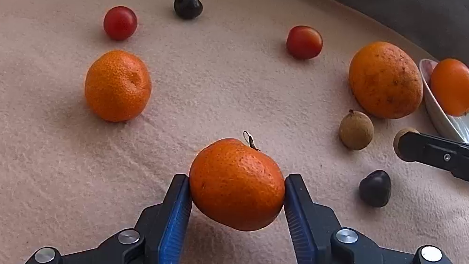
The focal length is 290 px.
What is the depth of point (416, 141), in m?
0.168
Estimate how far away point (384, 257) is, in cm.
6.6
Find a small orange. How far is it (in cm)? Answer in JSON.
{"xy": [237, 183], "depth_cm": 9.9}
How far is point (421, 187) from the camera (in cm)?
20.3
